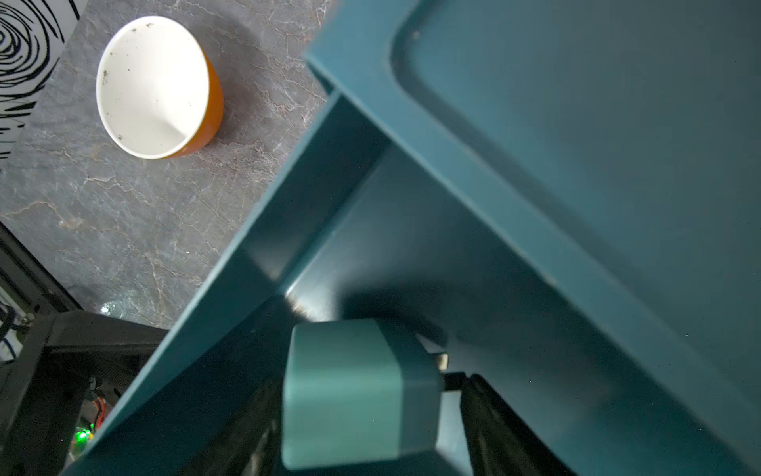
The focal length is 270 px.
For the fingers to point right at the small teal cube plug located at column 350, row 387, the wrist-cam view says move up.
